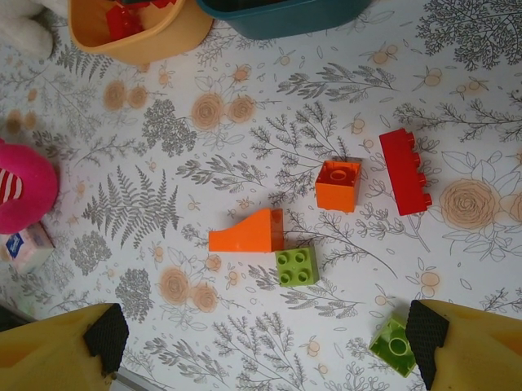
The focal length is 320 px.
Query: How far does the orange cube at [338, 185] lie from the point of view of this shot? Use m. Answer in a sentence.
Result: The depth of the orange cube at [338, 185] is 0.25 m.
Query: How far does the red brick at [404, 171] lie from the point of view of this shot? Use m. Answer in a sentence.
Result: The depth of the red brick at [404, 171] is 0.23 m.
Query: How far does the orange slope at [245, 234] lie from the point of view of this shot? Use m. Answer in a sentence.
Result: The depth of the orange slope at [245, 234] is 0.28 m.
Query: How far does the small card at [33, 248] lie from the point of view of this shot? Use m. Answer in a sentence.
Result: The depth of the small card at [33, 248] is 0.41 m.
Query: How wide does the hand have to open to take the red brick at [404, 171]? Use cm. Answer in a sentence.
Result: Measured across, the red brick at [404, 171] comes to 2 cm.
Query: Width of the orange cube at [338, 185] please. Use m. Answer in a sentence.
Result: The orange cube at [338, 185] has a width of 0.03 m.
